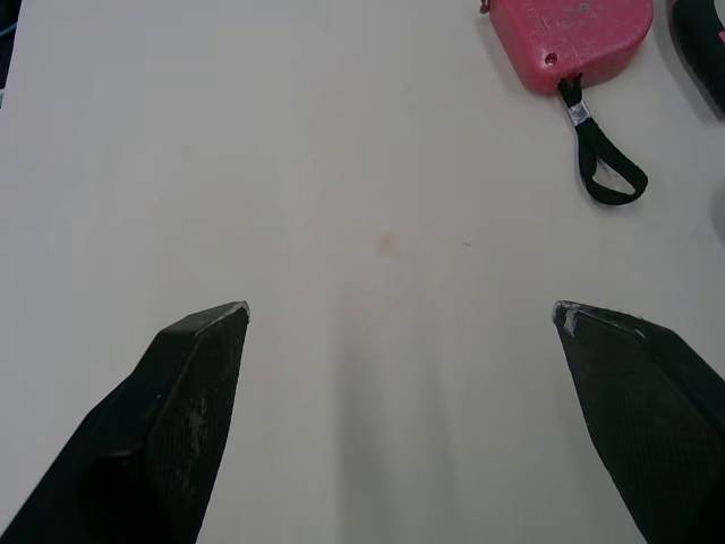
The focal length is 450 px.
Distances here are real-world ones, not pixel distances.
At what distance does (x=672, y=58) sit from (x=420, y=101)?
108mm

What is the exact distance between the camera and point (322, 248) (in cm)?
18.7

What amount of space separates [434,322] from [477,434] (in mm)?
42

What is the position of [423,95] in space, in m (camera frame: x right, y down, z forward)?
(0.026, -0.082, 0.204)

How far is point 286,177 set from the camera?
0.20 metres

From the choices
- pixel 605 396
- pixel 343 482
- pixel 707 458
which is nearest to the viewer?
pixel 707 458

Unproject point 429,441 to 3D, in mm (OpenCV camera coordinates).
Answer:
(22, 58, 156)

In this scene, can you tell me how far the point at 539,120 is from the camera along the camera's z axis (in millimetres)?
190

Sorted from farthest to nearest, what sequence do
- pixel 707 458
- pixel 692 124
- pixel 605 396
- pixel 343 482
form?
pixel 692 124, pixel 343 482, pixel 605 396, pixel 707 458

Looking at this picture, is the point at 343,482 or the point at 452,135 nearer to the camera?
the point at 343,482

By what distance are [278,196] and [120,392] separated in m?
0.15

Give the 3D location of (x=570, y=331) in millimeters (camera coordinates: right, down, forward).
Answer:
(44, 12, 95)

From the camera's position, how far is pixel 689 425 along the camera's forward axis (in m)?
0.06

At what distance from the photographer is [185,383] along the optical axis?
0.07 metres

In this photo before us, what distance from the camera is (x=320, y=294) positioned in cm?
18.0

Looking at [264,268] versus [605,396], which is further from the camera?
[264,268]

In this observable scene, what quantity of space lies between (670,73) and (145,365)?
22.4 cm

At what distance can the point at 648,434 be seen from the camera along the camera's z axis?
70mm

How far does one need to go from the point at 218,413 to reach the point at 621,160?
17.5 centimetres

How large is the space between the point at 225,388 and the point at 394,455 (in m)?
0.09

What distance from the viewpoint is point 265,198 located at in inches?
7.85

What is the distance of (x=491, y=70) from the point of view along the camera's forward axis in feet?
0.66

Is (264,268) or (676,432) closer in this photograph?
(676,432)
